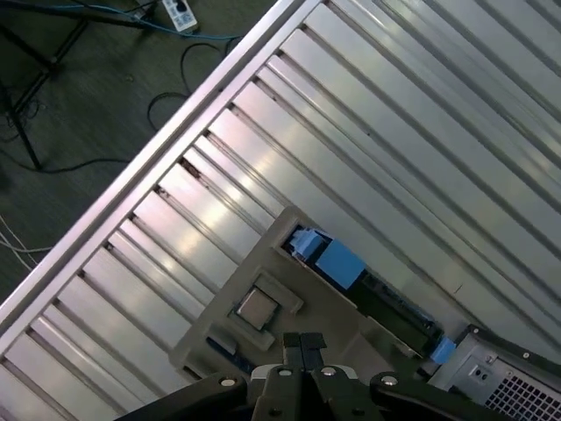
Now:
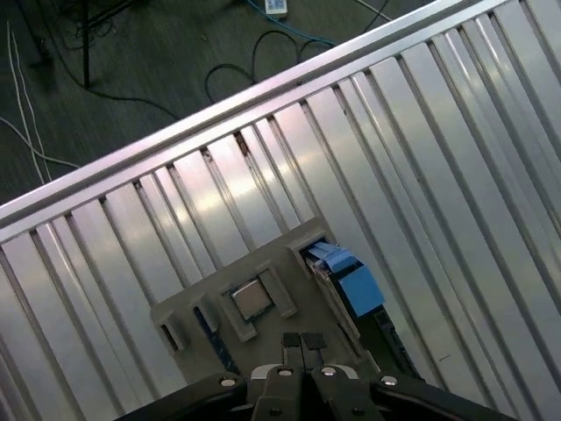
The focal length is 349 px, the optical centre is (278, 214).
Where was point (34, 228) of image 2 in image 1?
[29, 327]
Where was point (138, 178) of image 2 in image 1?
[106, 240]
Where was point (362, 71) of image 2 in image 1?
[274, 54]
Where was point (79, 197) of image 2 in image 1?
[60, 280]
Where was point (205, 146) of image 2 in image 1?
[157, 184]
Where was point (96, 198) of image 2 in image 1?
[76, 274]
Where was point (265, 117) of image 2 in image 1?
[201, 135]
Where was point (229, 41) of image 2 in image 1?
[155, 72]
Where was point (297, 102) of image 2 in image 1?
[225, 108]
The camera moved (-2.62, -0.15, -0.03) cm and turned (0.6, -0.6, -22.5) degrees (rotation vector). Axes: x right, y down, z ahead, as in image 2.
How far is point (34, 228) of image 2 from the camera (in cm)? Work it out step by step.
In image 1: (29, 327)
Lens distortion: small
With the camera's turn undone = (29, 327) rotated by (-0.6, 0.6, 22.5) degrees = (9, 227)
Shift in x = 9 − 34 = -25 px
Pixels from centre = 9 − 278 = -269 px
Depth = (focal length × move right − pixels from centre × move ahead) ÷ shift = (349 × (-2.62) − (-269) × (-0.03)) ÷ (-25) = (-914.38 − 8.07) ÷ (-25) = -922.45 ÷ (-25) = 36.9 cm
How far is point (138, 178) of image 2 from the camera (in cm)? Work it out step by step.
In image 1: (106, 240)
Lens distortion: small
With the camera's turn undone = (106, 240) rotated by (-0.6, 0.6, 22.5) degrees = (113, 177)
Shift in x = 113 − 138 = -25 px
Pixels from centre = 113 − 278 = -165 px
Depth = (focal length × move right − pixels from centre × move ahead) ÷ shift = (349 × (-2.62) − (-165) × (-0.03)) ÷ (-25) = (-914.38 − 4.95) ÷ (-25) = -919.33 ÷ (-25) = 36.8 cm
